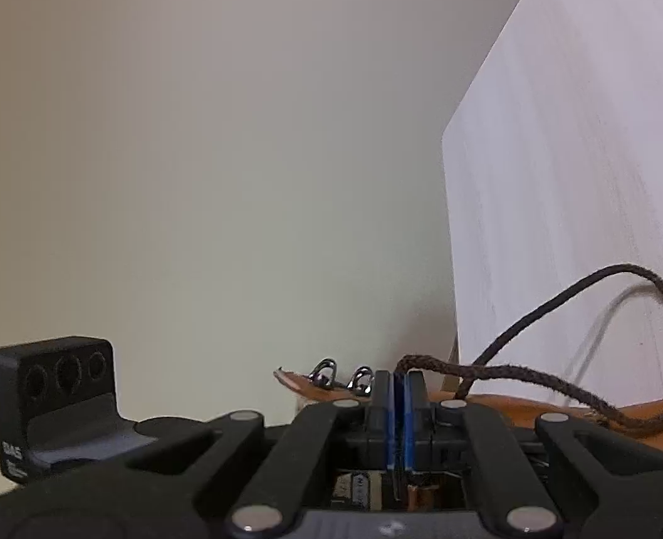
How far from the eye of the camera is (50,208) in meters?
1.54

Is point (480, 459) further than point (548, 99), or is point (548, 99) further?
point (548, 99)

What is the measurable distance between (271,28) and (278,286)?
940mm

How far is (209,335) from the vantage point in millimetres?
1729

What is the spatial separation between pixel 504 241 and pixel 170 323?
5.090 ft

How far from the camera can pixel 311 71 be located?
1.54 m

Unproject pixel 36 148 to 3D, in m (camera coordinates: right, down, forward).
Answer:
(-1.150, -0.458, 1.479)

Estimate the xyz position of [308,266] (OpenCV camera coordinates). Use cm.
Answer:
(-8.7, -1.0, 170.7)

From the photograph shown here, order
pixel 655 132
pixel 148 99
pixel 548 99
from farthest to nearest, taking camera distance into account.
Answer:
pixel 148 99
pixel 548 99
pixel 655 132

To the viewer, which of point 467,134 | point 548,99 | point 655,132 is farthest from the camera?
point 467,134

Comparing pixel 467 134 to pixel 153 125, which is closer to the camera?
pixel 467 134

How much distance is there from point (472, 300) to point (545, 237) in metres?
0.12

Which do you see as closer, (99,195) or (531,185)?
(531,185)

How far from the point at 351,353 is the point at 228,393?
52.5 centimetres

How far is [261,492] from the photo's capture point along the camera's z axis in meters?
0.06

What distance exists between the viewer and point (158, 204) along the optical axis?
1.59m

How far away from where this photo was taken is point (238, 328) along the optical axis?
5.692 feet

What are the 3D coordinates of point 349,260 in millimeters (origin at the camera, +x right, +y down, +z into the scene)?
(66, -34, 1718)

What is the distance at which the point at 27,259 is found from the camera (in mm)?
1576

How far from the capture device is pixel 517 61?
1.257 ft

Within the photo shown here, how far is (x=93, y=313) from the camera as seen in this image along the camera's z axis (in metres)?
1.66

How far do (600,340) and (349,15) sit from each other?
5.224 ft

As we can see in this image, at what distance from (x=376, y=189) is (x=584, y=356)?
1.46 meters
